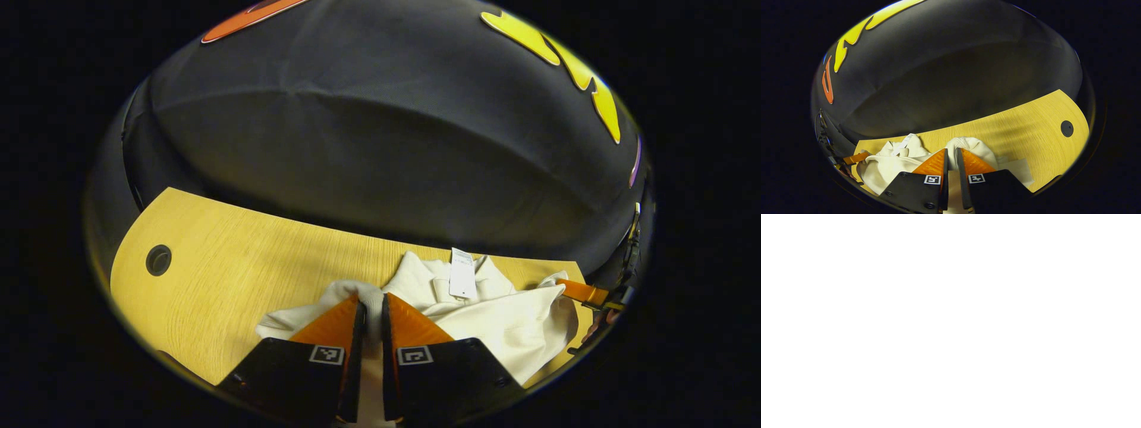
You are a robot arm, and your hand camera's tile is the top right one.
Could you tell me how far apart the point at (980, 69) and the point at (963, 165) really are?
About 18.5 centimetres.
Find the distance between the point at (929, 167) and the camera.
About 8.2 centimetres.
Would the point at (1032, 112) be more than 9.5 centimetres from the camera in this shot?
Yes.
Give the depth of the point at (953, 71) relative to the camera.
About 17.3 centimetres.
